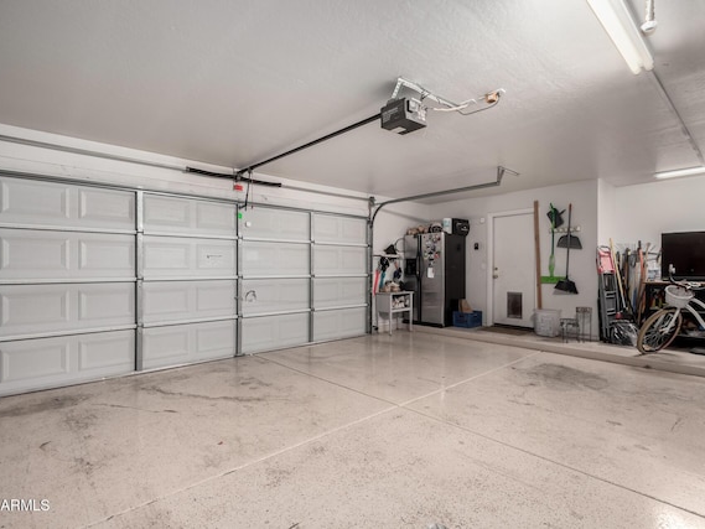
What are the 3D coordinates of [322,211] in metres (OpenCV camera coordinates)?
(-0.49, -0.89, 6.00)

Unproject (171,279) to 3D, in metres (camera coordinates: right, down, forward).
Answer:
(-2.26, 0.19, 4.52)

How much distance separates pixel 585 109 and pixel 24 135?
5.38m

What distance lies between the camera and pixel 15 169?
3591mm

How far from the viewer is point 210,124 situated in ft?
11.7

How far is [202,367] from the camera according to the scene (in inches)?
180

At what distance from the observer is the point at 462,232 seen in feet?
23.6

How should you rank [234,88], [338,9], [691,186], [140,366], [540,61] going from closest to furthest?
[338,9] < [540,61] < [234,88] < [140,366] < [691,186]

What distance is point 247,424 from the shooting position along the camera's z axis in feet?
9.45

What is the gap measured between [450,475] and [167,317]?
12.5 ft

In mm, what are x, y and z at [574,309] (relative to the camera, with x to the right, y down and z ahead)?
(3672, 737, 5876)

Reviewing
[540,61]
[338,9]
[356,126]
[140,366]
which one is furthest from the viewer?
[140,366]

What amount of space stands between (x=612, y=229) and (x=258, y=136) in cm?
587

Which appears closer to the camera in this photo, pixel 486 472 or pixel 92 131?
pixel 486 472

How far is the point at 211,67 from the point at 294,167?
8.35 ft

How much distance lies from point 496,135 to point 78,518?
4.38m

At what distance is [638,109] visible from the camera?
310 centimetres

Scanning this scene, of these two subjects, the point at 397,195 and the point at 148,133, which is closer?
the point at 148,133

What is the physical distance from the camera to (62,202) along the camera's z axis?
383 cm

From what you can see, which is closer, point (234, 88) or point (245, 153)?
point (234, 88)

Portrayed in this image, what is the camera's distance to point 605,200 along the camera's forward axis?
5775mm

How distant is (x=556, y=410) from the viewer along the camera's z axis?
308cm

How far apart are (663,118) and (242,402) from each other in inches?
186
